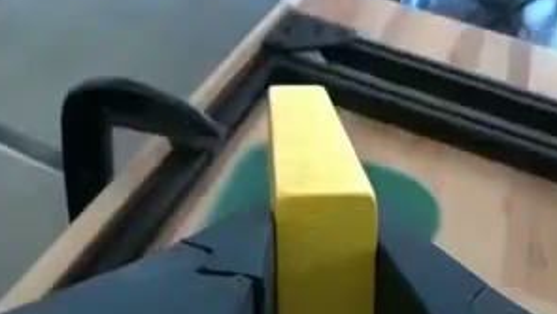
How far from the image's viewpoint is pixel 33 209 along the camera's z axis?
133.1 cm

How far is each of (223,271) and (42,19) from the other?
2020 millimetres

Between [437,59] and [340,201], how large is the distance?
0.405 meters

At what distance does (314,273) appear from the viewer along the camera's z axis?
3.62 inches

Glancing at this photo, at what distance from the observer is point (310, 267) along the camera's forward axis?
0.302 ft

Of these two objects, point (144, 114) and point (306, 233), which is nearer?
point (306, 233)

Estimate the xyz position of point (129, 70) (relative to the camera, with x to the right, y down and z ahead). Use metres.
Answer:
(-0.434, -0.250, 1.752)

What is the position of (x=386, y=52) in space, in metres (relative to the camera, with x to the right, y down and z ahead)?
(0.080, -0.078, 0.457)

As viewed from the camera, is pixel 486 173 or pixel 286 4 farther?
pixel 286 4

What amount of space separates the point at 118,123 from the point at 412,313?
0.318 metres

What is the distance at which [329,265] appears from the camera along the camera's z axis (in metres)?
0.092

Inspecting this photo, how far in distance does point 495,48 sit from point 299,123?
0.422m

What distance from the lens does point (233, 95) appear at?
0.407 metres

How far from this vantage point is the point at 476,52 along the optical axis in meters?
0.490

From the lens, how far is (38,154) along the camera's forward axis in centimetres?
145.9

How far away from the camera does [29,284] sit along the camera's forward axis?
0.906 feet

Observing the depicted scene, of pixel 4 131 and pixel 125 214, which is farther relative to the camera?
pixel 4 131
